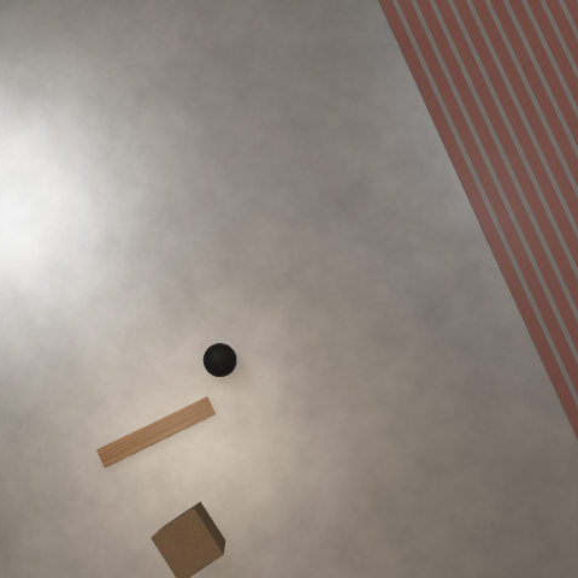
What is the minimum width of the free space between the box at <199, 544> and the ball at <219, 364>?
about 13cm
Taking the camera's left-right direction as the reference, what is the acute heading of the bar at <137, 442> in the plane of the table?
about 26 deg
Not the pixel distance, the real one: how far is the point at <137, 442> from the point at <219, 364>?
about 12cm
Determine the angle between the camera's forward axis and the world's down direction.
about 10 deg
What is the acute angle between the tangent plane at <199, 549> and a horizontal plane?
about 0 deg
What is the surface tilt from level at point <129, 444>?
about 0 deg
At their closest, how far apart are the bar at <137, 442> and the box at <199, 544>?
about 8cm
